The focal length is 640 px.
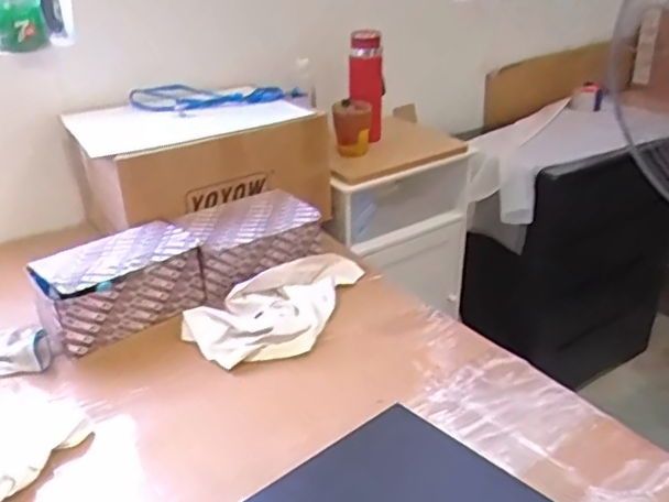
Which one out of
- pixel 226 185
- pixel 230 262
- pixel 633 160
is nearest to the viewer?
pixel 230 262

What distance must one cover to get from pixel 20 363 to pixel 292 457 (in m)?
0.447

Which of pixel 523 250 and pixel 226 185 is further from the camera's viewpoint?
pixel 523 250

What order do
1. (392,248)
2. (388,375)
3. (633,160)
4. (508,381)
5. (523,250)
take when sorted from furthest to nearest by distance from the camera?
(523,250)
(392,248)
(633,160)
(388,375)
(508,381)

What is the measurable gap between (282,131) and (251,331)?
0.485m

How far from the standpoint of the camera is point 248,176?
129.8 cm

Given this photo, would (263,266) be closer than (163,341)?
No

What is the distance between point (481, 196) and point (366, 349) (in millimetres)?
1010

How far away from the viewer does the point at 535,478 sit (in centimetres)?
79.6

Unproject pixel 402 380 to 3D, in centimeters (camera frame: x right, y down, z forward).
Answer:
(10.5, 20.0, 99.5)

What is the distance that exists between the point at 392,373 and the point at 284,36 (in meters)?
0.959

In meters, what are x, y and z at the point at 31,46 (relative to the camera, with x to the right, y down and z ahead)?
(-0.617, -0.416, 1.309)

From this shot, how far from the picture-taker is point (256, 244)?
1.135m

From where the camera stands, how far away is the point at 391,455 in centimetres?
70.0

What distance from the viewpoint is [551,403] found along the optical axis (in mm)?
877

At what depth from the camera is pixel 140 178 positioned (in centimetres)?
131.3

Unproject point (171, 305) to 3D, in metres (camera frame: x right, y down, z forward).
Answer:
(-0.278, 0.093, 1.094)

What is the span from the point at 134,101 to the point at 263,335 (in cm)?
69.6

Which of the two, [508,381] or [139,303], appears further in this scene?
[139,303]

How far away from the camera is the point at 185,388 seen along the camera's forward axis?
94.4cm

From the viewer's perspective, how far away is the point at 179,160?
1298 mm

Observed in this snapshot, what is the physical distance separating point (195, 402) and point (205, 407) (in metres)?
0.019

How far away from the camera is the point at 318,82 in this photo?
1676 mm
